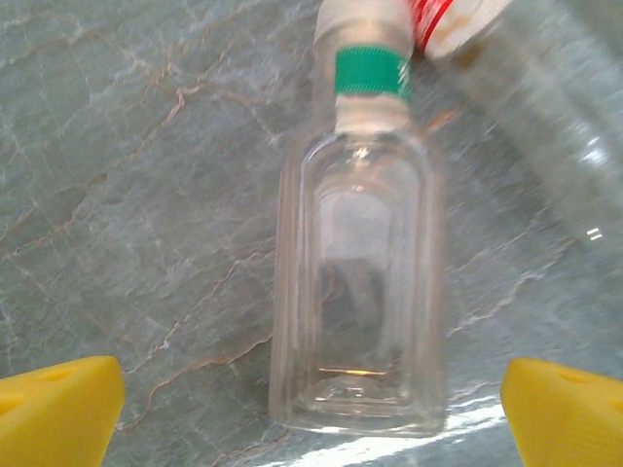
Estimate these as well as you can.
Find the depth of the spot at (x=91, y=418).
1) 8 cm 2) 4 cm 3) 16 cm
1
How far away does the green-capped bottle @ (x=360, y=292) sit from the point where this was shot?
1) 29 cm 2) 17 cm
2
Please tell me the depth of the spot at (x=71, y=253) as seen from the camera.
1) 108 cm 2) 60 cm 3) 33 cm 4) 18 cm
4
Can you tell how far the spot at (x=68, y=221) is from the camera?
1) 35 cm 2) 10 cm 3) 18 cm 4) 67 cm
3
Please tell me the depth of the spot at (x=15, y=365) as seen from the camera.
1) 17 cm 2) 5 cm 3) 2 cm 4) 9 cm
1
How far into the scene is the spot at (x=96, y=265), counting from the camera?
1) 76 cm 2) 155 cm 3) 18 cm 4) 37 cm
3
What distance separates the spot at (x=238, y=22) from the green-capped bottle @ (x=360, y=292)?
1) 15 cm 2) 24 cm
1
Based on this photo, what's the distance between the spot at (x=96, y=265) and the spot at (x=15, y=365)?
1) 6 cm 2) 9 cm 3) 4 cm 4) 2 cm
1
